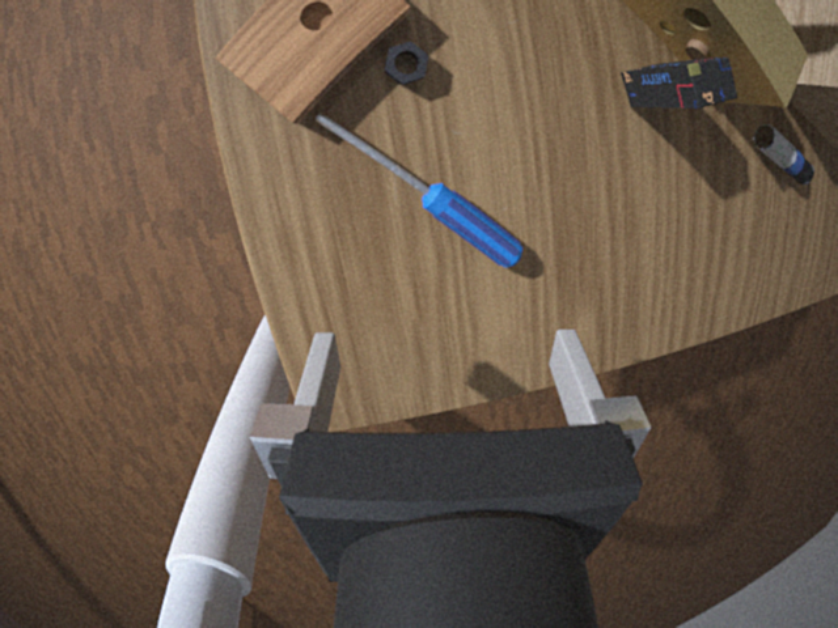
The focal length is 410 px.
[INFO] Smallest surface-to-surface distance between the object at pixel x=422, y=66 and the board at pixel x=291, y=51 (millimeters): 8 mm
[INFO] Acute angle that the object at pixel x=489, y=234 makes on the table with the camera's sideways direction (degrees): 37 degrees
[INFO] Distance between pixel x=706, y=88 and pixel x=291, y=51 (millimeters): 196 mm
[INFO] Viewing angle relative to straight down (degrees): 26 degrees
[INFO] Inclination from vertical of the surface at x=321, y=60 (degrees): 90 degrees
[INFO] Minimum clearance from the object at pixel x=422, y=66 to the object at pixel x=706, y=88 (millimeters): 113 mm
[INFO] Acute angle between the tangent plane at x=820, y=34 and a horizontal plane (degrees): 90 degrees
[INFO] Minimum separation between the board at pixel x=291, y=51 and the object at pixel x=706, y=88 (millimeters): 123 mm
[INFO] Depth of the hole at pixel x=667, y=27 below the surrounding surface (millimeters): 3 mm
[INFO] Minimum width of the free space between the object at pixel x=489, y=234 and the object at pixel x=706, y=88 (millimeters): 108 mm
